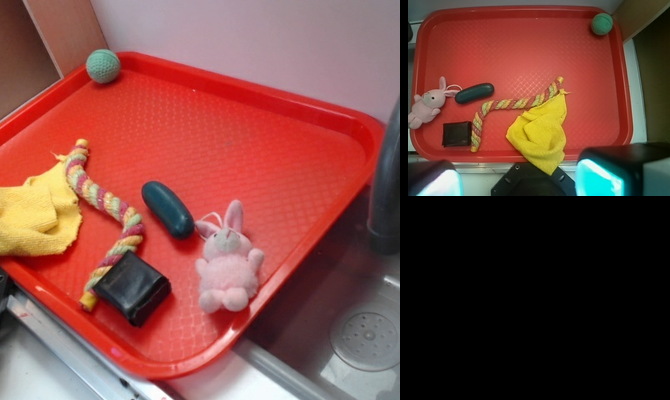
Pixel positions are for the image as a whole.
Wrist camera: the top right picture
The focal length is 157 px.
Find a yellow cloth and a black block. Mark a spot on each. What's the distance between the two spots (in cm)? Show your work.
Yellow cloth: pixel (539, 134), depth ~ 25.9 cm
Black block: pixel (456, 133), depth ~ 26.1 cm
Difference in the image plane ~ 13.8 cm
Depth difference = 26.1 - 25.9 = 0.2 cm
Distance = sqrt(difference in the image plane**2 + depth difference**2) = sqrt(13.8**2 + 0.2**2) = 13.8 cm
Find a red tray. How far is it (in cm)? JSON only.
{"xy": [518, 36], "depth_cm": 29.8}
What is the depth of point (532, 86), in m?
0.288
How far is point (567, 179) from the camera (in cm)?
25.7
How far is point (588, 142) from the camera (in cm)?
27.8
